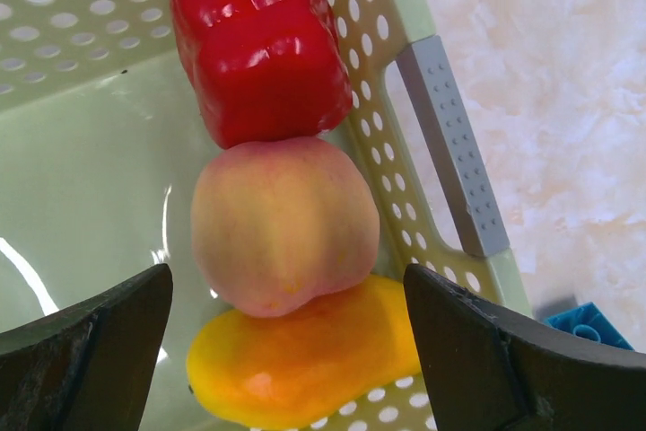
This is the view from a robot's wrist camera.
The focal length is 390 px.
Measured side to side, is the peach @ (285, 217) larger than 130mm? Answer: no
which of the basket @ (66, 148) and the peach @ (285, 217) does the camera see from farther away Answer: the basket
